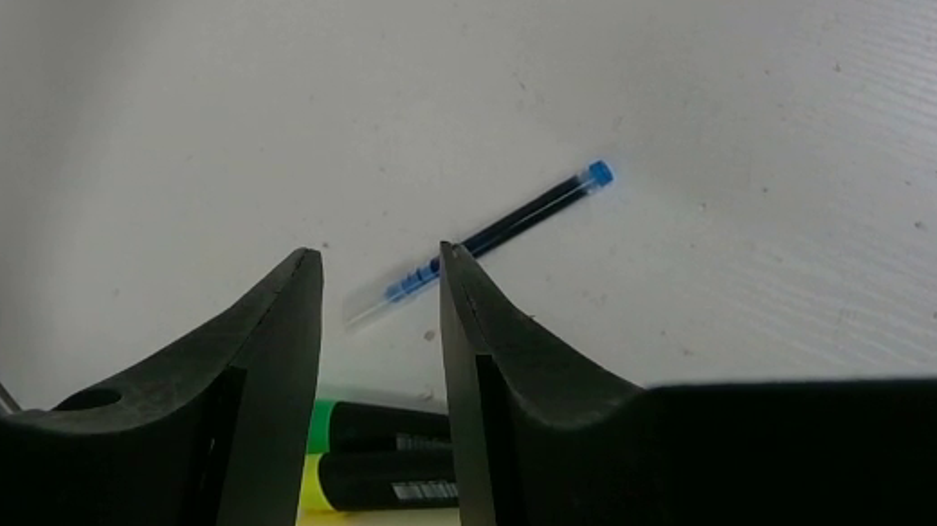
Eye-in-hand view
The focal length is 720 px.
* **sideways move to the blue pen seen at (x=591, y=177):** right by 0.08m
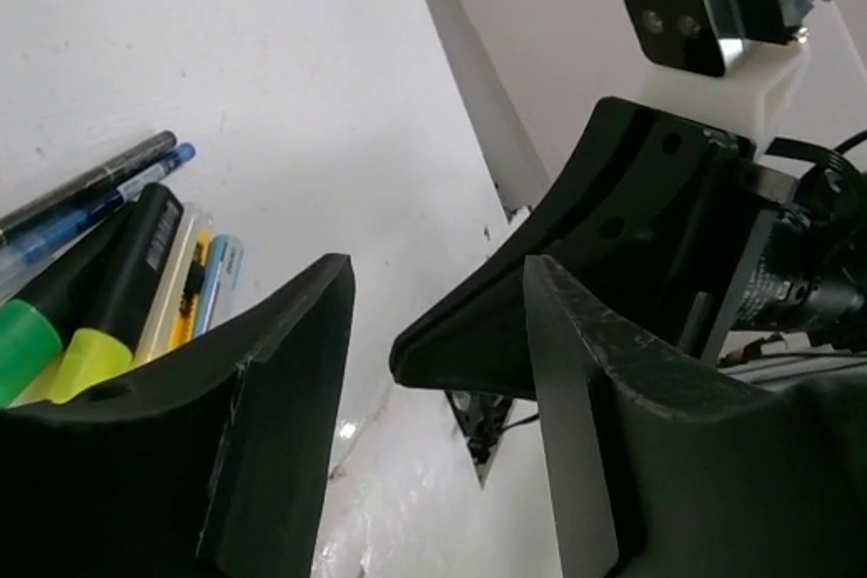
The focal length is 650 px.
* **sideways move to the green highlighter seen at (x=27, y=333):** left by 0.15m
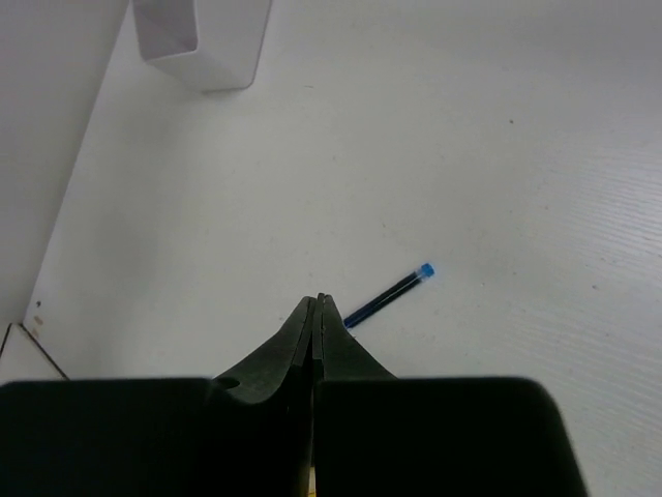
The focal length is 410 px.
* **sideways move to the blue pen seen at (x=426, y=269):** right by 0.07m
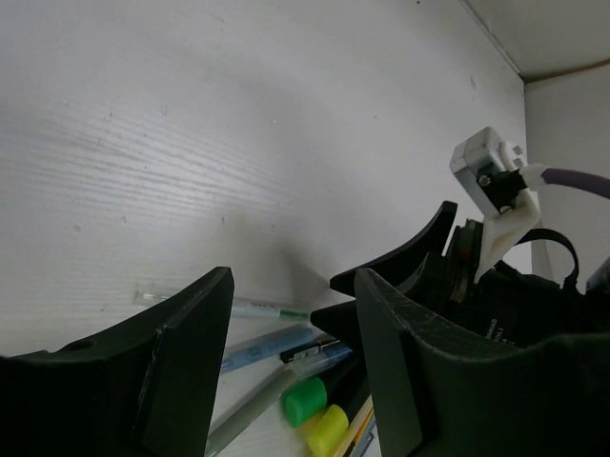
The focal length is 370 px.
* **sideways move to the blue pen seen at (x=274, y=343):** left by 0.02m
